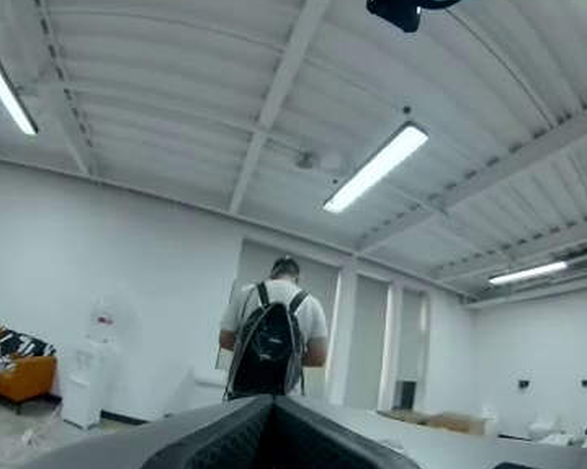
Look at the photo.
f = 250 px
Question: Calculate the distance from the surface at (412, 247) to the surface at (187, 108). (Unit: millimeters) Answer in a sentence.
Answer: A string stretched from the surface at (412, 247) to the surface at (187, 108) would measure 3311 mm.

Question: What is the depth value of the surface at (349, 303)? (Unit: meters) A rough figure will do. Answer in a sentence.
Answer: The z-distance from the camera to the surface at (349, 303) is 3.44 m.

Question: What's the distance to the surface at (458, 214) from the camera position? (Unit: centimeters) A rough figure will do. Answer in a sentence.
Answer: The surface at (458, 214) lies at roughly 262 cm from the camera.

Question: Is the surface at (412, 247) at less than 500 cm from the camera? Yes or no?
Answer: yes

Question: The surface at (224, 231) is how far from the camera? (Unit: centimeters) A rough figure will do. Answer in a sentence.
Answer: The surface at (224, 231) lies at roughly 309 cm from the camera.

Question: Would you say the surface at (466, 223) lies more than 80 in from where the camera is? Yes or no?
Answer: yes

